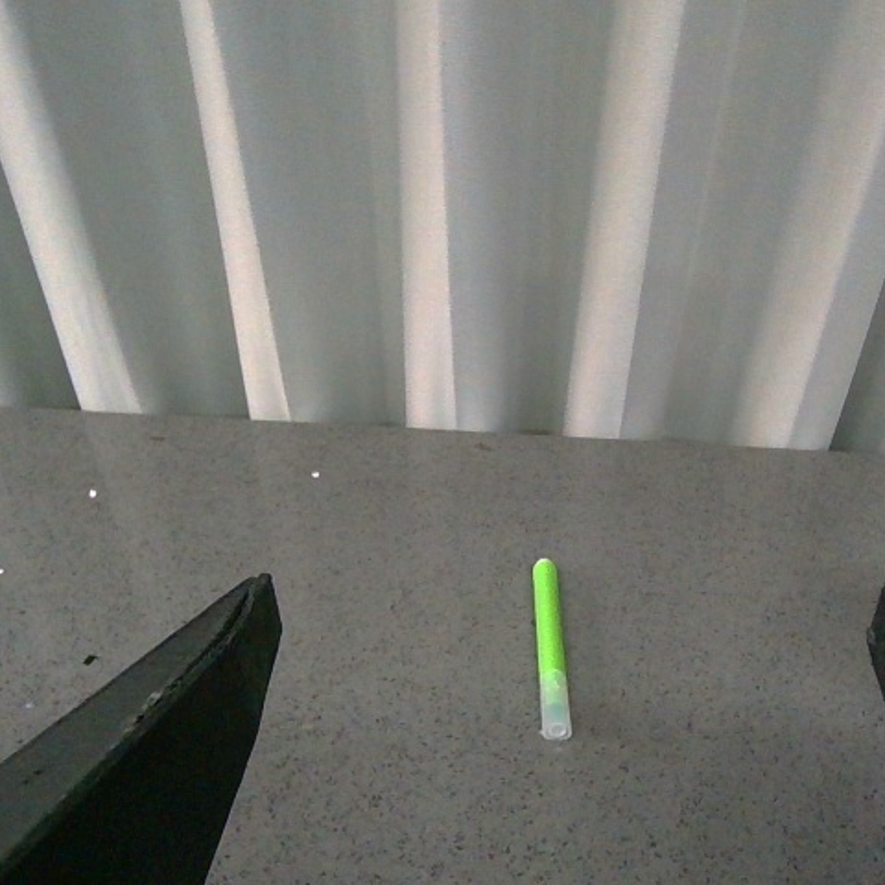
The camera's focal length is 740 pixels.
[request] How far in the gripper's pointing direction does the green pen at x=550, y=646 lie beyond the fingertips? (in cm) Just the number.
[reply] 24.5
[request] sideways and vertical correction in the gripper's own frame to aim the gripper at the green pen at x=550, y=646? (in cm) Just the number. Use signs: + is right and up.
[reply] (2.1, -24.9)
